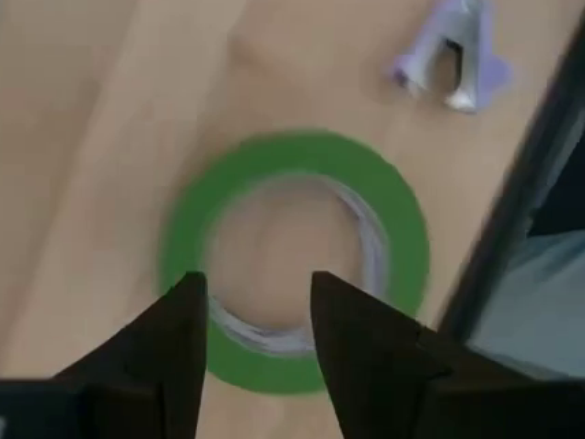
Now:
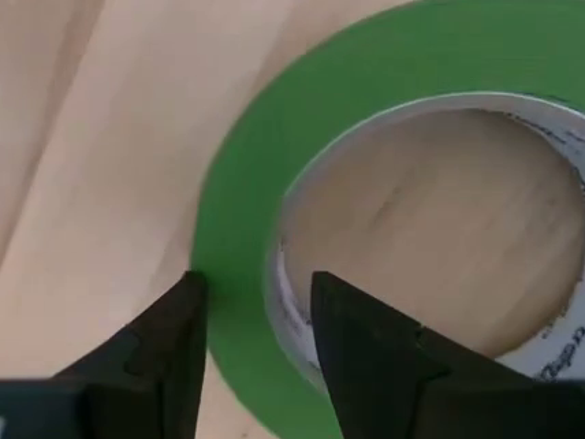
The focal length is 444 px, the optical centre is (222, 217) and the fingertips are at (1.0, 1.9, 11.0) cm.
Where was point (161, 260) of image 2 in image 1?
[131, 293]
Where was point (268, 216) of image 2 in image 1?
[198, 255]
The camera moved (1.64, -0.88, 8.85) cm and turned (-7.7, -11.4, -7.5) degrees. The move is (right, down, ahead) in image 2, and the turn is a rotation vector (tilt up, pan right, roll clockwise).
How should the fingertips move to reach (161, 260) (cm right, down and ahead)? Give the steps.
Same point in image 1: (131, 293)
Lens distortion: small
Corrected for the turn = (131, 293) rotated by (7.7, 11.4, 7.5) degrees = (216, 225)
Disparity in x = 216 - 161 = 55 px
Pixels from centre = 216 - 222 = -6 px
Depth = (focal length × move right - pixels from centre × move ahead) / disparity = (444 × 1.64 - (-6) × 8.85) / 55 = (728.16 - (-53.1)) / 55 = 781.26 / 55 = 14.2 cm
Right of the camera = (x - centre x) × depth / focal length = (161 - 222) × 14.2 / 444 = -2.0 cm
Down from the camera = (y - centre y) × depth / focal length = (260 - 217) × 14.2 / 444 = 1.4 cm
Offset = (right, down, depth) - fingertips = (-2.0, 1.4, 14.2) - (1.0, 1.9, 11.0) = (-3.0, -0.5, 3.2) cm
Between the fingers? no
